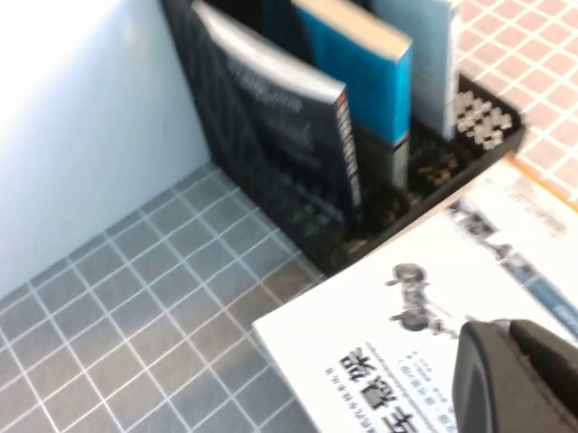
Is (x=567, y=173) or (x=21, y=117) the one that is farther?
(x=567, y=173)

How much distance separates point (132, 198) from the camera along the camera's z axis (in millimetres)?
650

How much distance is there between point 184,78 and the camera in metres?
0.590

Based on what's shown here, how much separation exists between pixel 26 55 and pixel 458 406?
465 mm

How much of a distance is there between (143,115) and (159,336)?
237 millimetres

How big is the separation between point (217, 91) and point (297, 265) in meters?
0.212

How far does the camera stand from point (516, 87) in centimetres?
76.4

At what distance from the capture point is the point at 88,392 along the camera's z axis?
21.77 inches

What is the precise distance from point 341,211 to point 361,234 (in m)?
0.042

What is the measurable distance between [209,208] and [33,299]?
22.4 centimetres

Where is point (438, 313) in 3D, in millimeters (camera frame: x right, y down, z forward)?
(134, 79, 478)

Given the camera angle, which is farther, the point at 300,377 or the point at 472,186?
the point at 472,186

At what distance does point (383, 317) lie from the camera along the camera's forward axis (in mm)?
481

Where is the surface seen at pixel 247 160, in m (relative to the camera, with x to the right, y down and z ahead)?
(-0.043, -0.071, 0.605)

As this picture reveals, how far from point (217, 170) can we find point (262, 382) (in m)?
0.293

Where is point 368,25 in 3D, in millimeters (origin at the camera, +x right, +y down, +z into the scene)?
(68, -164, 453)

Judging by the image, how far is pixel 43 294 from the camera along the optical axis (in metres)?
0.626

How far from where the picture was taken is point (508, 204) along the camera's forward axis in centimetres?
53.6

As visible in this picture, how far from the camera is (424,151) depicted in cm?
61.2

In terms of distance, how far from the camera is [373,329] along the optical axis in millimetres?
476
